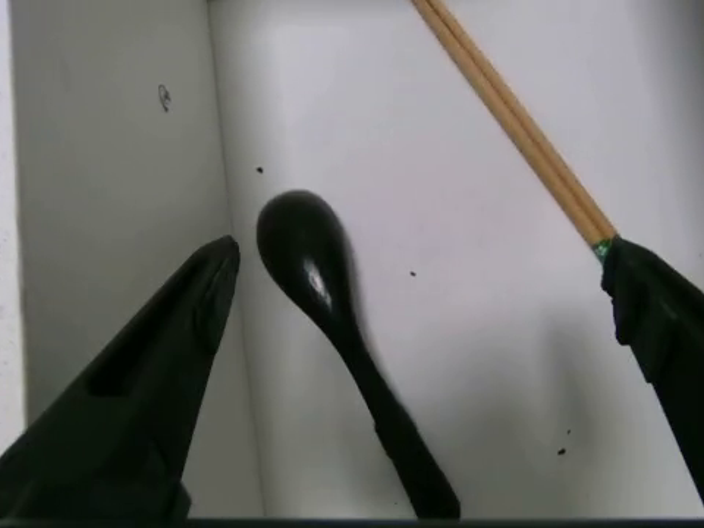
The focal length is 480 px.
Query: Could you estimate how far the black spoon @ (311,264) is from the camera?
[a] 92.2 cm
[b] 44.2 cm
[c] 192.5 cm
[d] 21.2 cm
Result: [d]
Query: Camera distance of the spot at pixel (402,502)?
[a] 6.8 cm
[b] 12.0 cm
[c] 21.0 cm
[d] 37.0 cm
Result: [c]
Query: what's the real distance the spot at pixel (69,492) to the black spoon @ (311,264)
[a] 31.6 cm
[b] 15.0 cm
[c] 66.3 cm
Result: [b]
Query: What depth does the camera see the spot at pixel (69,492) at?
[a] 13.5 cm
[b] 6.6 cm
Result: [b]
Query: From the camera's viewpoint, is the spot at pixel (239,135) closer in than the spot at pixel (442,429)?
[a] No
[b] Yes
Result: [a]
Query: Which is nearer to the camera, would you say: the spot at pixel (71,277) or the spot at pixel (176,53)?
[a] the spot at pixel (176,53)
[b] the spot at pixel (71,277)
Result: [b]
Query: How far does the spot at pixel (244,385) lie from the point of view of this shot?
[a] 21.9 cm
[b] 46.4 cm
Result: [a]
Query: What is the distance between the spot at pixel (71,277) and the spot at pixel (402,502), measured point to point?
[a] 9.2 cm
[b] 16.7 cm
Result: [b]
